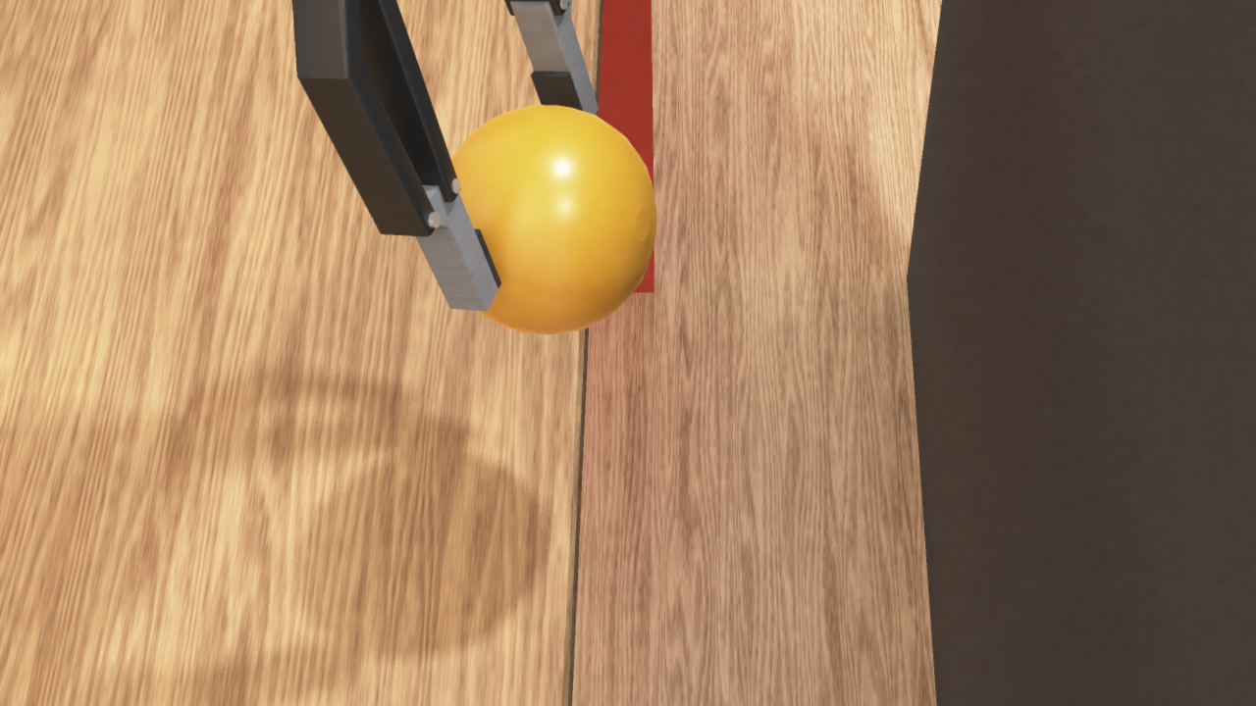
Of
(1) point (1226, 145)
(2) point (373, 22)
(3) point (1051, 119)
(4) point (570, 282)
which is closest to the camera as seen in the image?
(2) point (373, 22)

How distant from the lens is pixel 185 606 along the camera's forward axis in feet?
2.63

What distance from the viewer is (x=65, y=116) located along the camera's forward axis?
0.95 m

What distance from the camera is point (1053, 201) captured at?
3.841 ft

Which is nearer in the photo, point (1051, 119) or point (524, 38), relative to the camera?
point (524, 38)

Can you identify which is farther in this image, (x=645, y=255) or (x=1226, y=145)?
(x=1226, y=145)

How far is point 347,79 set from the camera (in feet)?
1.96

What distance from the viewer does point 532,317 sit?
2.289ft

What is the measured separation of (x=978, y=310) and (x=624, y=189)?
811mm

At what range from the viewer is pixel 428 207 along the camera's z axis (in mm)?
640

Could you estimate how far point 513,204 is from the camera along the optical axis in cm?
68.0

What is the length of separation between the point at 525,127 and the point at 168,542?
23.2 cm

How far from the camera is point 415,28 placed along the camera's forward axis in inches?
38.71

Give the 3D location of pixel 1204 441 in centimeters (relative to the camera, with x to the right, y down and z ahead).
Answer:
(21.3, 3.3, 82.3)

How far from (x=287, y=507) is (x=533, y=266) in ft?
0.63

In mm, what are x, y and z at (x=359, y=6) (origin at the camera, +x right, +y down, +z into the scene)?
(-72, -93, 599)

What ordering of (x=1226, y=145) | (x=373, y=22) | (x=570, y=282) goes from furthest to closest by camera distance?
(x=1226, y=145)
(x=570, y=282)
(x=373, y=22)

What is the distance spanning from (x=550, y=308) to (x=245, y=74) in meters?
0.33

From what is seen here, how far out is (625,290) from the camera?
70.6 centimetres

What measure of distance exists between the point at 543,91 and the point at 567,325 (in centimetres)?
8.1

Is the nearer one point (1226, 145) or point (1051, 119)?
point (1226, 145)

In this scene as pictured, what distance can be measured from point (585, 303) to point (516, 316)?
22 millimetres

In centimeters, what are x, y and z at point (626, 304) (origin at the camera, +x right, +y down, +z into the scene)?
(-0.1, -4.2, 194.7)
